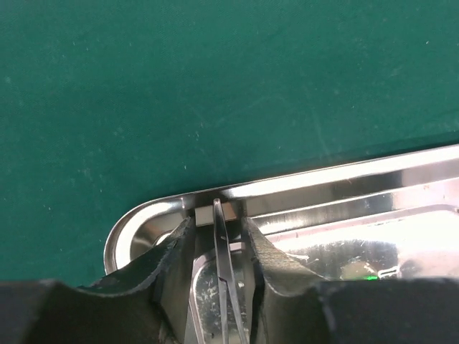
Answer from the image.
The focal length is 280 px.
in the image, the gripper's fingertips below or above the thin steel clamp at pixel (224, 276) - above
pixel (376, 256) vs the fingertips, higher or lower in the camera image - lower
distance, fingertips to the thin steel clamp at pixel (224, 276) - 0.033 m
